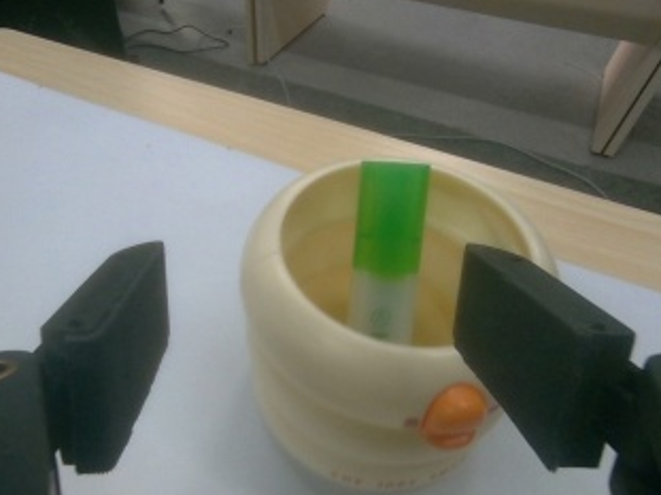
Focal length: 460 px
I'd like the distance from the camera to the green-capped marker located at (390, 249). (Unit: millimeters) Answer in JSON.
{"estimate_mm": 161}
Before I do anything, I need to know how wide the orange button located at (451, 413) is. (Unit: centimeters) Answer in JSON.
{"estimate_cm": 1.5}
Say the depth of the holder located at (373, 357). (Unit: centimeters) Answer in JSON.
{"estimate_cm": 12.2}
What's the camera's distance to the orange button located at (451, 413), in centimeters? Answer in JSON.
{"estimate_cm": 11.8}
